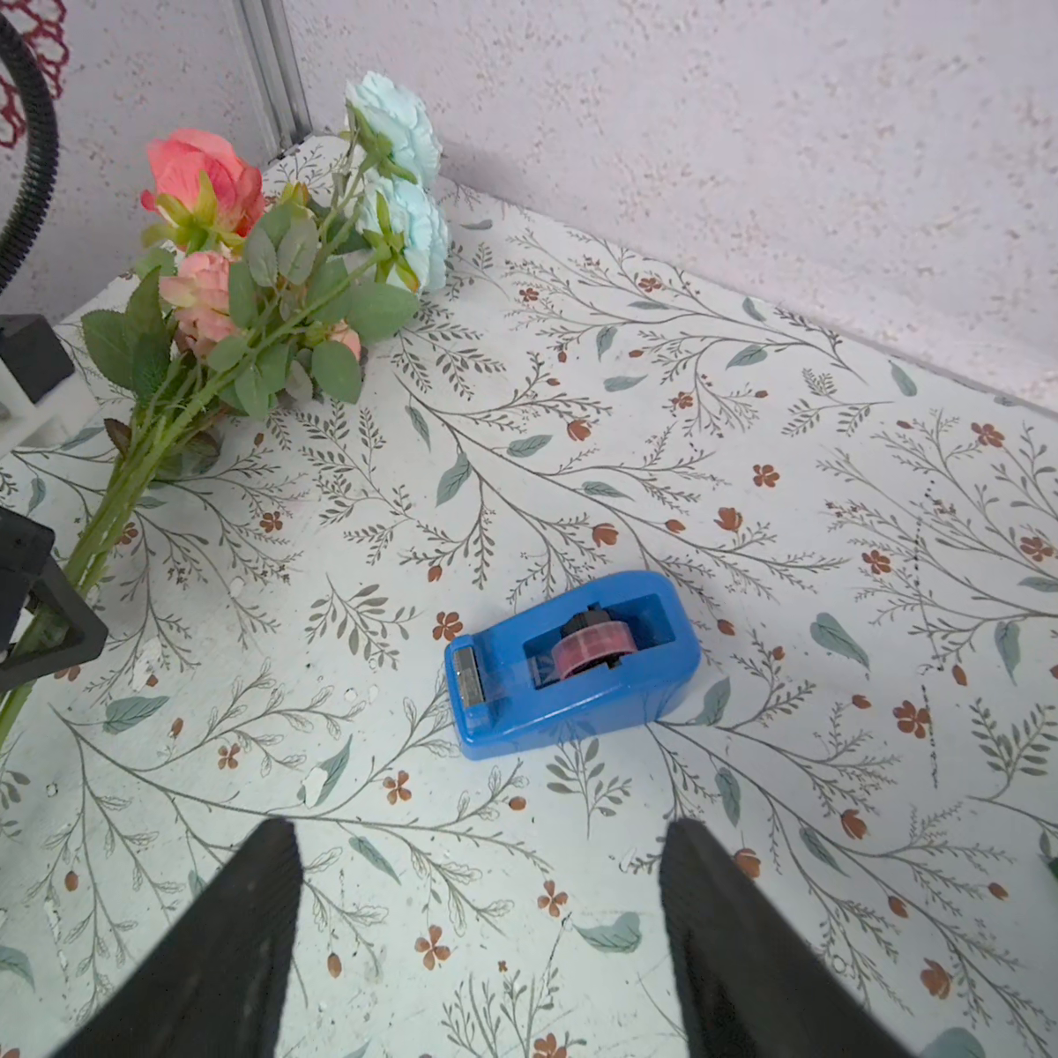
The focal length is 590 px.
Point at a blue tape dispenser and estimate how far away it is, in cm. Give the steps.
Pixel: (591, 663)
Opposite edges: (449, 689), (695, 634)
Size in the image = √((695 − 449)² + (689 − 634)²) = 252 px
Actual size ≈ 11.4 cm
Depth = focal length × actual size ÷ size in the image = 590 × 11.4 ÷ 252 = 26.7 cm
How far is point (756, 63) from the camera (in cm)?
37.5
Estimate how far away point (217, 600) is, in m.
0.340
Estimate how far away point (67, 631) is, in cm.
24.4
